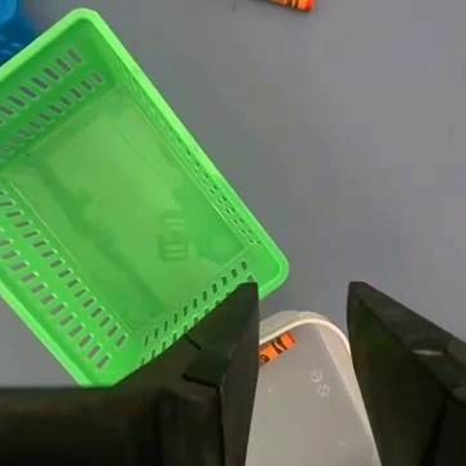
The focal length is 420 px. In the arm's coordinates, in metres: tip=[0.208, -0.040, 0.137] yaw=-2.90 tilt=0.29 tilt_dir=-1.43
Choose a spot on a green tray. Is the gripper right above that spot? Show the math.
Green tray: at (75, 221)
Going straight down, the gripper lands at: (284, 258)
Offset right in the image ≈ -0.117 m
Offset up in the image ≈ 0.014 m
Image right, in the arm's axes = (cos(yaw), sin(yaw)) = (cos(-2.90), sin(-2.90)) = (-0.971, -0.239)
Image up, in the arm's axes = (-sin(yaw), cos(yaw)) = (0.239, -0.971)
Move = offset right × image right + offset up × image up = -0.117 × (-0.971, -0.239) + 0.014 × (0.239, -0.971) = (0.117, 0.014) m
Goal = tip + move = (0.208, -0.040) + (0.117, 0.014) = (0.325, -0.026) m
Length of the move = √(0.117² + 0.014²) = 0.118 m
Lined up (within 0.02 m)? 0.118 ≥ 0.02, so no
